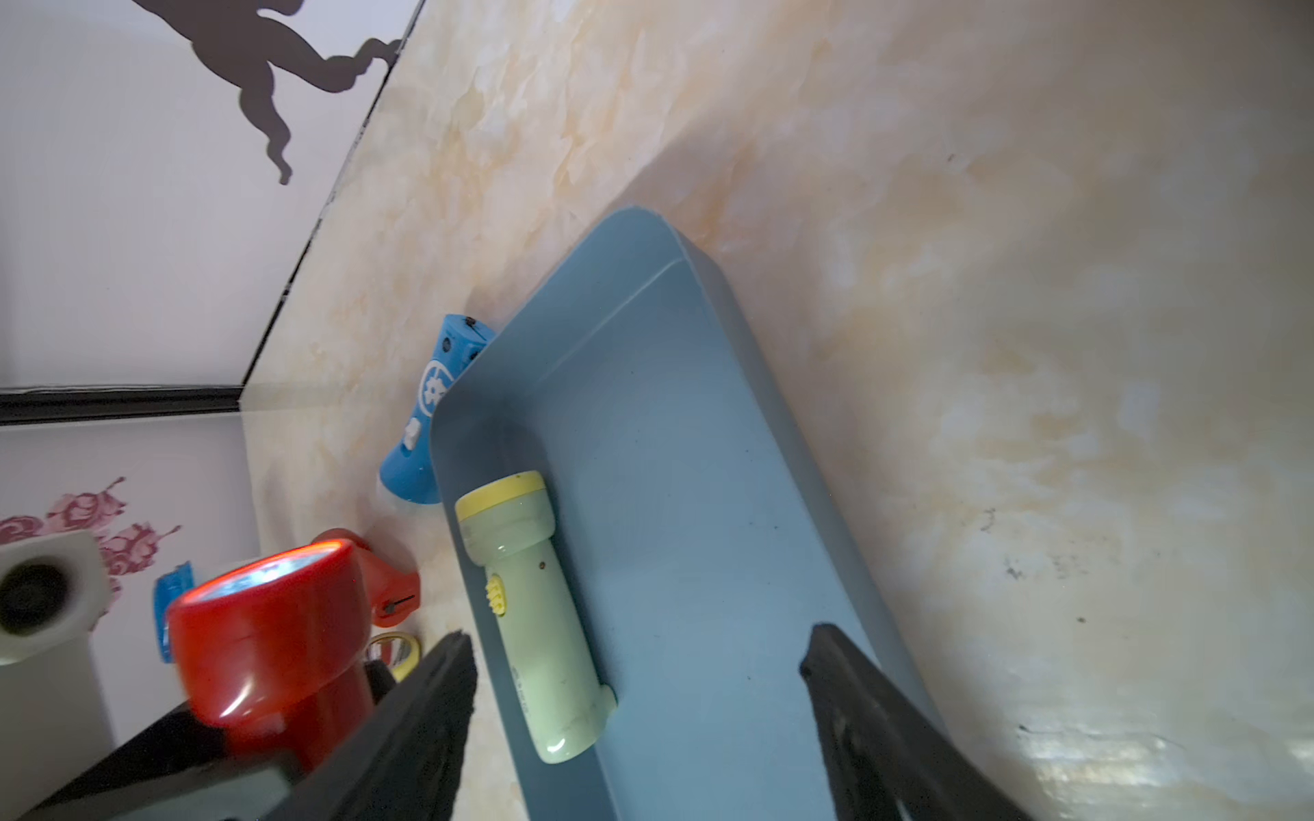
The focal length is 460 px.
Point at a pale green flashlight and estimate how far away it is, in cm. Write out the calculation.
Pixel: (532, 611)
Opposite edges: (499, 631), (575, 606)
Apparent size = sqrt((575 - 499)^2 + (631 - 606)^2) = 80 px
True size ≈ 3.8 cm
Depth = focal length * true size / apparent size = 460 * 3.8 / 80 = 21.9 cm
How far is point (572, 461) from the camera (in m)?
0.25
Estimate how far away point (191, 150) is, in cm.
40.9
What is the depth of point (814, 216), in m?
0.16
